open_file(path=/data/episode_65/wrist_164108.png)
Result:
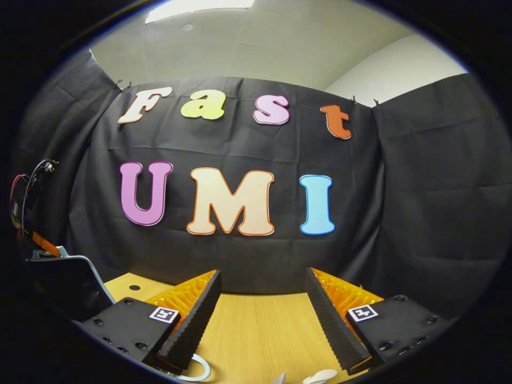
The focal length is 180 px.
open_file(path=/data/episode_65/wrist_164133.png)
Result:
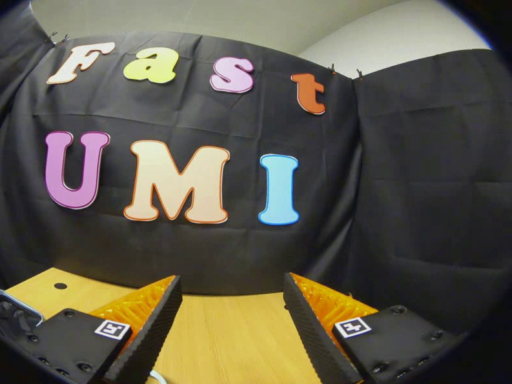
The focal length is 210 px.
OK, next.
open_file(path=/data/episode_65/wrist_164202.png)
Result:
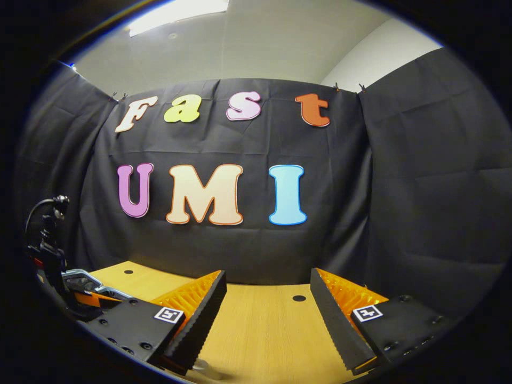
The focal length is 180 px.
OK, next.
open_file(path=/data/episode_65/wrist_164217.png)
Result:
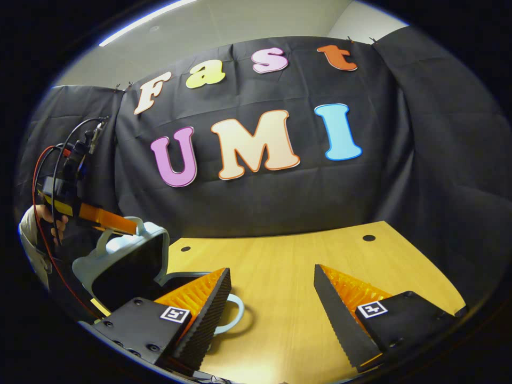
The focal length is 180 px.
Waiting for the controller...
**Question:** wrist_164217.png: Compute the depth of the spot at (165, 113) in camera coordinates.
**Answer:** Roughly 29.8 inches.

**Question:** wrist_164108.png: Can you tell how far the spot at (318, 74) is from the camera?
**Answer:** 66.8 inches or so.

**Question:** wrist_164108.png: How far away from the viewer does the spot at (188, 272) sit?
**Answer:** The spot at (188, 272) sits about 24.6 inches away.

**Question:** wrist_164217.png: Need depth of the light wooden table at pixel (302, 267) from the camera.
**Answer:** Approximately 20.2 inches.

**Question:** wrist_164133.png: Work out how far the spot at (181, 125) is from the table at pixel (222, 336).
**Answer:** approx 31.8 inches

